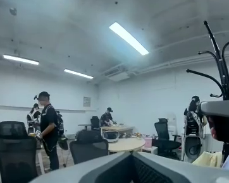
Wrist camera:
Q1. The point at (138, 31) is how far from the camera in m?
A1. 2.52 m

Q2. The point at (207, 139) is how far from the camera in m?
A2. 1.64 m

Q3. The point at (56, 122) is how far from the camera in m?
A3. 1.58 m

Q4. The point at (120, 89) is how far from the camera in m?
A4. 4.34 m

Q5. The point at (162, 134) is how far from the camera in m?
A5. 2.19 m

